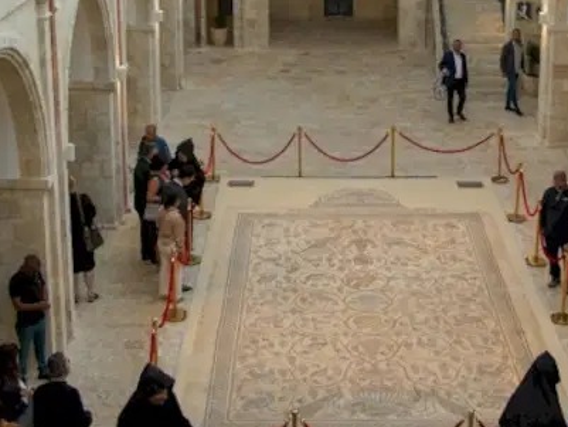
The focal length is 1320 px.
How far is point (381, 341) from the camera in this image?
14282 mm

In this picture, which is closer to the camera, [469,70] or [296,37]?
[469,70]

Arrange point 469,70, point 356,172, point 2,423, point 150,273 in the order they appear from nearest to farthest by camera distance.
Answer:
point 2,423, point 150,273, point 356,172, point 469,70

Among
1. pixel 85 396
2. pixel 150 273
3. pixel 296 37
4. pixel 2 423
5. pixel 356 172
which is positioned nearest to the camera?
pixel 2 423

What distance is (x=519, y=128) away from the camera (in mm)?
22745

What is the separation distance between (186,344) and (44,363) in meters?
1.71

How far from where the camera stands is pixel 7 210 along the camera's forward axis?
43.2 ft

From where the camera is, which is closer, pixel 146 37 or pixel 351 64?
pixel 146 37

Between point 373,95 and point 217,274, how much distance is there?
32.1 ft

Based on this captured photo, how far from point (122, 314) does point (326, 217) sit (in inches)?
166

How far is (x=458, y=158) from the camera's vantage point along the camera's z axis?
21.0 metres

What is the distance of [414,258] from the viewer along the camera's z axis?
16.7 m

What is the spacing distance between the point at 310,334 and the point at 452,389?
194cm

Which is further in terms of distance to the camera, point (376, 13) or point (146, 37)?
point (376, 13)

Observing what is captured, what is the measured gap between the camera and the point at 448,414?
1269 centimetres

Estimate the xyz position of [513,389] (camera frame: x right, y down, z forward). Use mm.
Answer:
(2302, 1763, 13176)

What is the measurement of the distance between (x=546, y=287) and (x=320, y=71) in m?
12.5

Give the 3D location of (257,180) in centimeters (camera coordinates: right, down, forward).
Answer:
(-41, -49, 1994)

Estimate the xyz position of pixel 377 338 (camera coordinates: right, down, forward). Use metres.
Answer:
(1.02, 1.36, 14.35)

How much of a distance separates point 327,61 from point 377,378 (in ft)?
51.2

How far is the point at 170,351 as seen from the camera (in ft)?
46.0

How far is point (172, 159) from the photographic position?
54.7 feet

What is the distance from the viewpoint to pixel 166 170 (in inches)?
622
